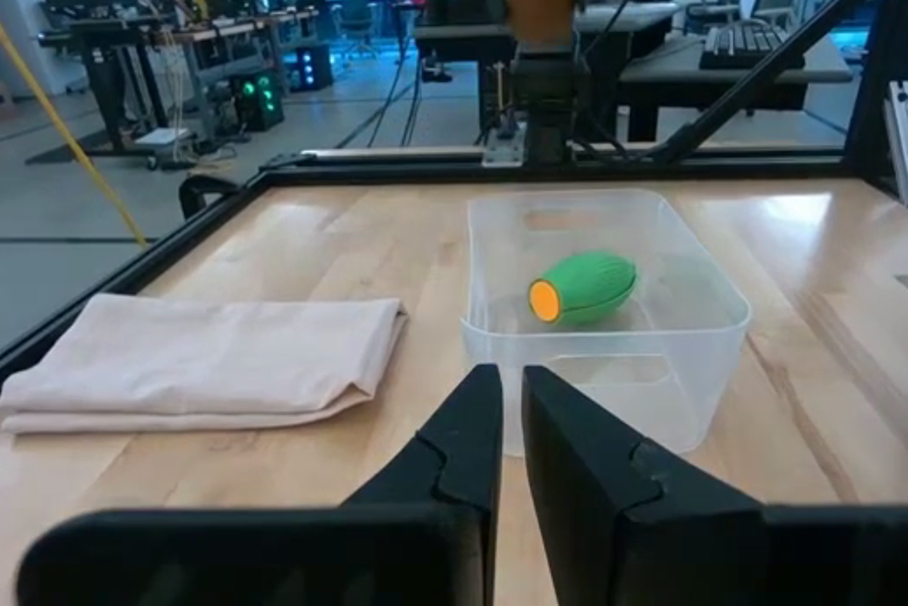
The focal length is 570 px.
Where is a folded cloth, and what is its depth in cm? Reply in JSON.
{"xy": [216, 351], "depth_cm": 37.3}
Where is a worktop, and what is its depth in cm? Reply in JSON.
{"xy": [338, 239], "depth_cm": 57.2}
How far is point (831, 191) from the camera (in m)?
0.607
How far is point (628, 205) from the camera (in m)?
0.403
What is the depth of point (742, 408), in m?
0.320
